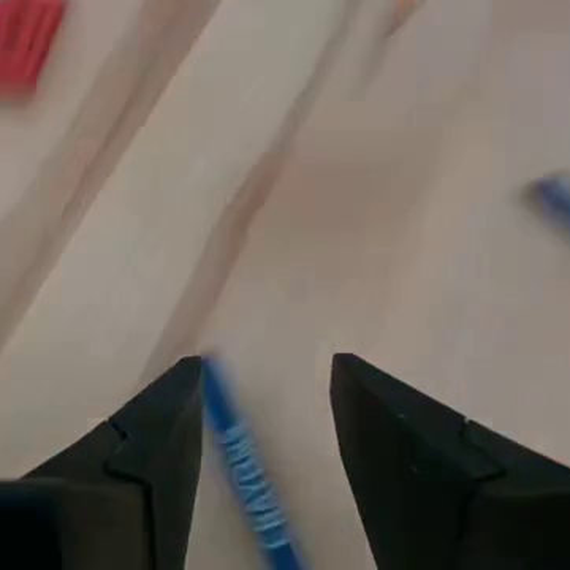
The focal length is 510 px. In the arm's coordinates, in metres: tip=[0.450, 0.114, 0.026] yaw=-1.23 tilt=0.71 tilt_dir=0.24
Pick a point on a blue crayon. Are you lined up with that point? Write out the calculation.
Blue crayon: pixel (238, 459)
Where the gripper would land, going straight down: (243, 396)
Offset right in the picture ≈ -0.002 m
Offset up in the picture ≈ -0.016 m
Picture right, in the arm's axes = (cos(yaw), sin(yaw)) = (cos(-1.23), sin(-1.23)) = (0.334, -0.942)
Picture up, in the arm's axes = (-sin(yaw), cos(yaw)) = (0.942, 0.334)
Move = offset right × picture right + offset up × picture up = -0.002 × (0.334, -0.942) + (-0.016) × (0.942, 0.334) = (-0.016, -0.003) m
Target = tip + move = (0.450, 0.114) + (-0.016, -0.003) = (0.434, 0.111) m
Distance to move = √((-0.016)² + (-0.003)²) = 0.016 m
Lined up (within 0.02 m)? 0.016 < 0.02, so yes
